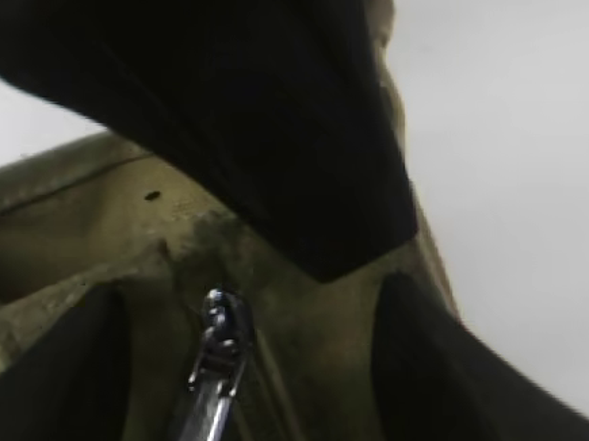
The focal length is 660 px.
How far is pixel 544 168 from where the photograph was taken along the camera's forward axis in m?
0.343

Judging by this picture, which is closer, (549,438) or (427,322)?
(549,438)

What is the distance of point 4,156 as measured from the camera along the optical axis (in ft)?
1.040

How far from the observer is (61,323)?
0.099 meters

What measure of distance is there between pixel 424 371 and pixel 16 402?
5.4 centimetres

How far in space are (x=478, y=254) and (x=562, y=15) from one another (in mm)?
137

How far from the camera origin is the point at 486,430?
76 millimetres

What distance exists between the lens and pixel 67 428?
0.083 m

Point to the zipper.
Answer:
(279,425)

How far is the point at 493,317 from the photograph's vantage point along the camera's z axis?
1.065 ft

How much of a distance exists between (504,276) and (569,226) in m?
0.044

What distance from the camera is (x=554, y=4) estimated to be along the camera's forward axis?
35.5 centimetres

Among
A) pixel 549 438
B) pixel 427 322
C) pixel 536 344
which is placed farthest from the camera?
pixel 536 344

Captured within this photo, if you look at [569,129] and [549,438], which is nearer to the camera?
[549,438]

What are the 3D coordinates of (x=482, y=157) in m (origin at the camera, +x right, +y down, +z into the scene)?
(0.095, -0.032, 0.340)

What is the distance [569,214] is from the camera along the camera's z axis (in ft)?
1.118

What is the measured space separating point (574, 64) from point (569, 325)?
13.4 centimetres

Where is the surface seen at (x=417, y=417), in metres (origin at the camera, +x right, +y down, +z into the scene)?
(0.018, 0.029, 0.100)
